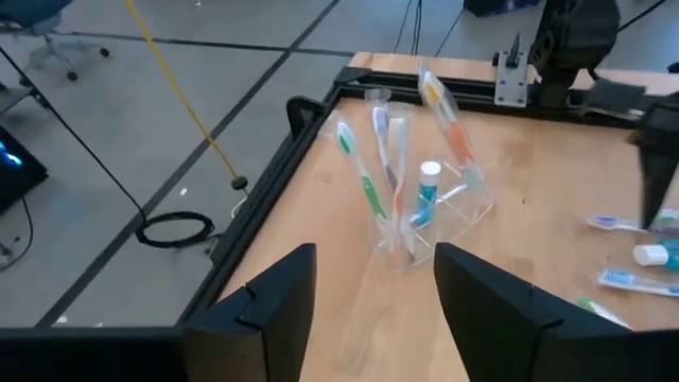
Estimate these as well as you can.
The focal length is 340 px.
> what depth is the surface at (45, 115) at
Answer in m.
2.42
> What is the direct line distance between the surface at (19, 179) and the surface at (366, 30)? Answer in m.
2.52
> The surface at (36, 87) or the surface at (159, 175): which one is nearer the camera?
surface at (159, 175)
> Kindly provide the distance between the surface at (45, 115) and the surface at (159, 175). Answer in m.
1.33
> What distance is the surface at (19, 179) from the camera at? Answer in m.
1.84
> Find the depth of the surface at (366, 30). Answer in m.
2.81
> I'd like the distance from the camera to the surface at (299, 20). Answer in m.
3.06
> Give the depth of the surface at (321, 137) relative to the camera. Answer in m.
0.59
